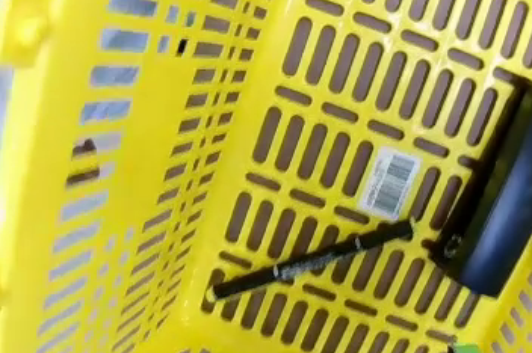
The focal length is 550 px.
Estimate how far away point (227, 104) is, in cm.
28.0
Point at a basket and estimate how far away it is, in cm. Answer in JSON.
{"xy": [150, 138], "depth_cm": 21.2}
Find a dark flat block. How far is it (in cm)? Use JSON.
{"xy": [511, 190], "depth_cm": 25.0}
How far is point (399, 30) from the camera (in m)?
0.281
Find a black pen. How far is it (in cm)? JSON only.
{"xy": [313, 263], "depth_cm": 31.6}
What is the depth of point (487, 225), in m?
0.255
